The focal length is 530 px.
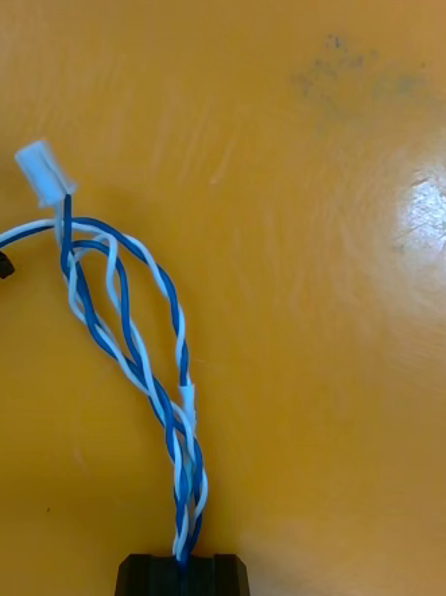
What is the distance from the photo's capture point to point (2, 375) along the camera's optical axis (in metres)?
0.091

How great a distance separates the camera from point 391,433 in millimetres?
98

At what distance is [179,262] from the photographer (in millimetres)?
91

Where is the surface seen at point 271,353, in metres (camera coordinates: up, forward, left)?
(-0.010, 0.095, -0.008)

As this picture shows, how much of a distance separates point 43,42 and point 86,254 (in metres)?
0.035

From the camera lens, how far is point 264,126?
0.090 m

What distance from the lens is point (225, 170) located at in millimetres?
90

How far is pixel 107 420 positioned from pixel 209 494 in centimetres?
2.3

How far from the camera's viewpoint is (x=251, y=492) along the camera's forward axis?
0.098 meters

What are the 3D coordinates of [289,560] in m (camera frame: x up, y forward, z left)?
(-0.050, 0.100, -0.013)

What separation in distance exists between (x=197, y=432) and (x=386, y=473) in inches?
1.41

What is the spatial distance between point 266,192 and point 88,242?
31 mm

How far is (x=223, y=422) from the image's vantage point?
0.314ft

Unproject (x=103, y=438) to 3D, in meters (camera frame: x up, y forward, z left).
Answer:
(-0.025, 0.094, 0.022)

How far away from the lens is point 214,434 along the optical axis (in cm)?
9.6

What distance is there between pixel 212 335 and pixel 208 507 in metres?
0.033

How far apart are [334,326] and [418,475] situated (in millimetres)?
33

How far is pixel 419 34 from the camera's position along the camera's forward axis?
90 mm
